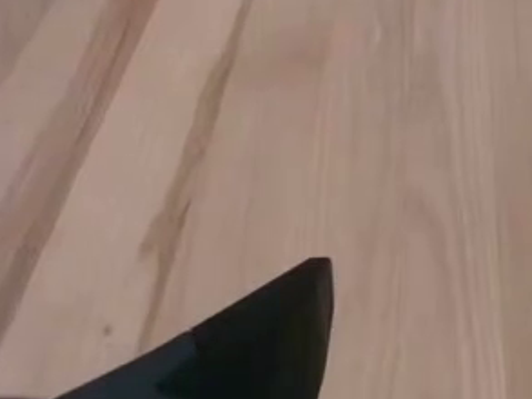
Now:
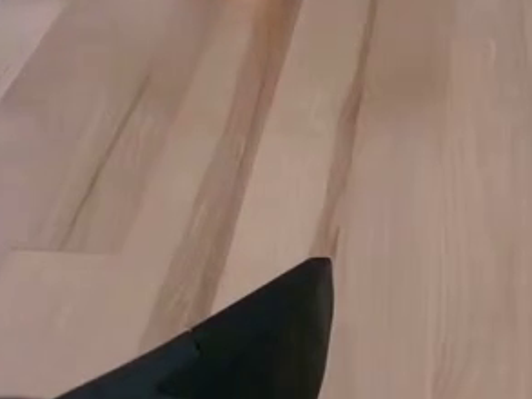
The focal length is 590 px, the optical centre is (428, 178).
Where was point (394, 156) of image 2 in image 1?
[261, 130]
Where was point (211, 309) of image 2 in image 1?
[29, 280]
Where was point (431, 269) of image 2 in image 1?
[285, 250]
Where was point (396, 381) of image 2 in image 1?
hidden
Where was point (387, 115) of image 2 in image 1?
[258, 86]
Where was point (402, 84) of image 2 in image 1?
[278, 55]
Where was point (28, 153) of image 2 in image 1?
out of view
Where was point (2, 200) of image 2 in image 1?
out of view
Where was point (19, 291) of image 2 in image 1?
out of view
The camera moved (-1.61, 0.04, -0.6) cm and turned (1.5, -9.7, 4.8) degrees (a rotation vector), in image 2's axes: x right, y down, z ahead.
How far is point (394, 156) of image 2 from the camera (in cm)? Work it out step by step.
Match in image 1: (261, 130)
Lens distortion: small
With the camera's turn undone = (261, 130) rotated by (-1.5, 9.7, -4.8) degrees = (362, 156)
Disparity in x = 362 - 394 = -32 px
Pixels from centre = 362 - 428 = -66 px
Depth = (focal length · move right - pixels from centre · move ahead) / disparity = (590 · (-1.61) - (-66) · (-0.6)) / (-32) = (-949.9 - 39.6) / (-32) = -989.5 / (-32) = 30.9 cm
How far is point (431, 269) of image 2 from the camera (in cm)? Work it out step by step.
Match in image 1: (285, 250)
Lens distortion: small
With the camera's turn undone = (285, 250) rotated by (-1.5, 9.7, -4.8) degrees = (394, 271)
Disparity in x = 394 - 431 = -37 px
Pixels from centre = 394 - 428 = -34 px
Depth = (focal length · move right - pixels from centre · move ahead) / disparity = (590 · (-1.61) - (-34) · (-0.6)) / (-37) = (-949.9 - 20.4) / (-37) = -970.3 / (-37) = 26.2 cm
